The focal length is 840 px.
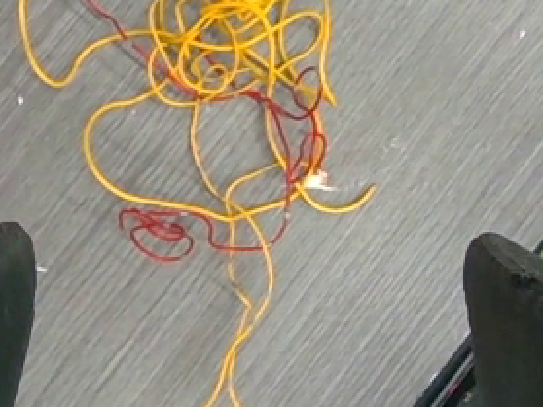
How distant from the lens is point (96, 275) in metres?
0.353

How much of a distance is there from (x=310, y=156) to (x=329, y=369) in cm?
9.4

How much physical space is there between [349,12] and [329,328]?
13.7 centimetres

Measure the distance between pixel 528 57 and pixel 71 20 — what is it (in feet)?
0.655

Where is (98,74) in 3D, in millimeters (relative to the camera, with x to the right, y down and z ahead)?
(-71, -53, 342)

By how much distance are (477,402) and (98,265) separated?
0.182 metres

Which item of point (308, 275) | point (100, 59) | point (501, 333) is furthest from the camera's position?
point (308, 275)

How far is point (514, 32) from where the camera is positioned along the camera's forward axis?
370 millimetres

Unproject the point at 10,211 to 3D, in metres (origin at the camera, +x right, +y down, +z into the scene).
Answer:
(-0.107, 0.003, 0.344)

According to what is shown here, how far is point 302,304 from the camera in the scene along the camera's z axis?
1.215ft

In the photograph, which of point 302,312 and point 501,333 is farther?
point 302,312

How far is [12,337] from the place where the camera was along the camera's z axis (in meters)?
0.138

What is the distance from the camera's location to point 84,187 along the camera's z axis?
0.348 meters

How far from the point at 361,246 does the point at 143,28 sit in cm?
13.2

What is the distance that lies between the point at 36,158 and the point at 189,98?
68 mm

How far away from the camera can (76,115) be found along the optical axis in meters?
0.343

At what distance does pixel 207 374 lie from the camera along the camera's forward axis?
0.367 meters

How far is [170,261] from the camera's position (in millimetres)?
358

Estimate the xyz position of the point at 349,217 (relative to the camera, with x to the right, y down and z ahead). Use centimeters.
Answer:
(3.4, 0.6, 36.9)

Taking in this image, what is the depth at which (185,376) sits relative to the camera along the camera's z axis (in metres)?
0.366

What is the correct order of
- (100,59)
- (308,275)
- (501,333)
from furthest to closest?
1. (308,275)
2. (100,59)
3. (501,333)

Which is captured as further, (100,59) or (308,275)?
(308,275)
